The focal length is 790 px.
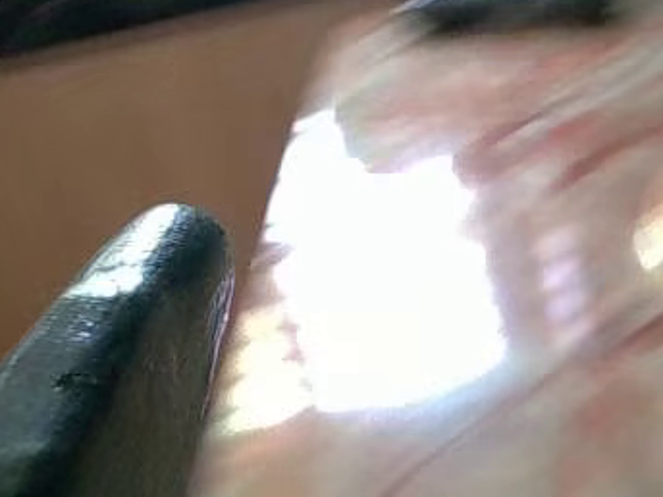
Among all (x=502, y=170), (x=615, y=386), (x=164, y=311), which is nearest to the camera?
(x=164, y=311)

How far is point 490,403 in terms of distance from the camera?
26.8 centimetres

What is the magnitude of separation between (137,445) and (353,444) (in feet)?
0.67

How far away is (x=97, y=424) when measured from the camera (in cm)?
6.6

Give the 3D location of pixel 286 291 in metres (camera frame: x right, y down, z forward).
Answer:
(-0.020, 0.019, 0.358)

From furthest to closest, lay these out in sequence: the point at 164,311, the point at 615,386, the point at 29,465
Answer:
1. the point at 615,386
2. the point at 164,311
3. the point at 29,465

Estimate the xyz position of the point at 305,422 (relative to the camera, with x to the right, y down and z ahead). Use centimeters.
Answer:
(-0.9, 6.2, 28.4)

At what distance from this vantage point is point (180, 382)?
0.09 meters

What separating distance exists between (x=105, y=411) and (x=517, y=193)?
0.34m

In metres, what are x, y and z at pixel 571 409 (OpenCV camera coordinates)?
(0.080, 0.054, 0.253)

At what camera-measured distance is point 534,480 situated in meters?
0.23

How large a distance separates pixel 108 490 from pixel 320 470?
20.1 centimetres

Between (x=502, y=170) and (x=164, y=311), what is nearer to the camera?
(x=164, y=311)

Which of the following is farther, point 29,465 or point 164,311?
point 164,311

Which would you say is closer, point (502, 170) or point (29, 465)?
point (29, 465)

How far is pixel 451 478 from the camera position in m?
0.24

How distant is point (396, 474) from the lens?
0.825 ft

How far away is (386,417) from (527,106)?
28.2cm

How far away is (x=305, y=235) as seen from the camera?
1.327ft

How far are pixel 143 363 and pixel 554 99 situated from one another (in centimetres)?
45.9

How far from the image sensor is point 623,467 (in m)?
0.22

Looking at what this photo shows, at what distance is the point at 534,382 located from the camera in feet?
0.89
